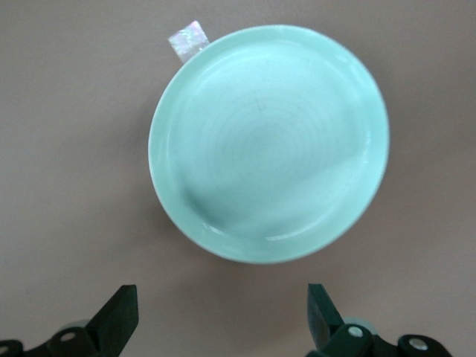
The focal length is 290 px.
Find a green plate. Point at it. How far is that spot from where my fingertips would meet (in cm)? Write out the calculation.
Where the fingertips would meet: at (222, 290), depth ~ 16.4 cm
Green plate: at (268, 139), depth ~ 23.2 cm
Ahead = object depth - fingertip depth = 23.2 - 16.4 = 6.8 cm
Right of the fingertips ~ 3.3 cm
Down from the fingertips ~ -9.6 cm
Straight-line distance = sqrt(ahead**2 + right**2 + down**2) = sqrt(6.8**2 + 3.3**2 + (-9.6)**2) = 12.2 cm
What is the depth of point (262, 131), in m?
0.23
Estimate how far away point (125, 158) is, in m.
0.23
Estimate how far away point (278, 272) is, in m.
0.28
